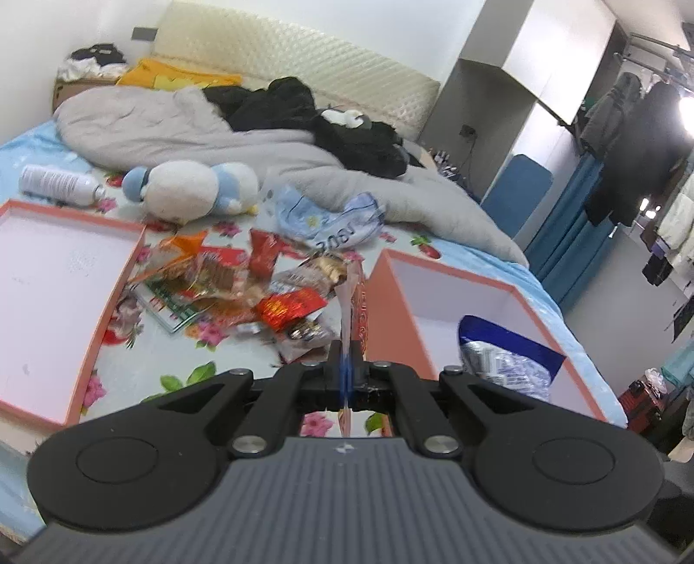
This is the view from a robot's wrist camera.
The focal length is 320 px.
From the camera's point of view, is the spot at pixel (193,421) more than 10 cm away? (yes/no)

no

